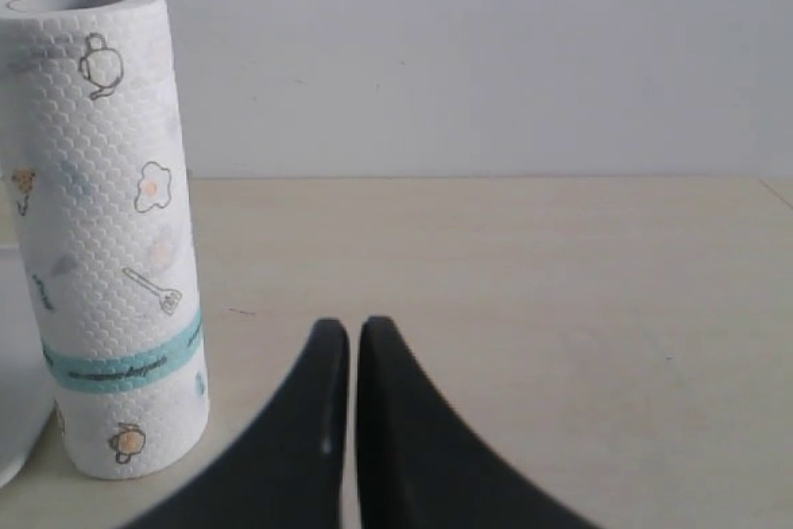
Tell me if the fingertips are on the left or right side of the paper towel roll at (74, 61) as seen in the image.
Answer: Right
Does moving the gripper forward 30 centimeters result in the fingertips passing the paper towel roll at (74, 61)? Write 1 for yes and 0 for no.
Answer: 1
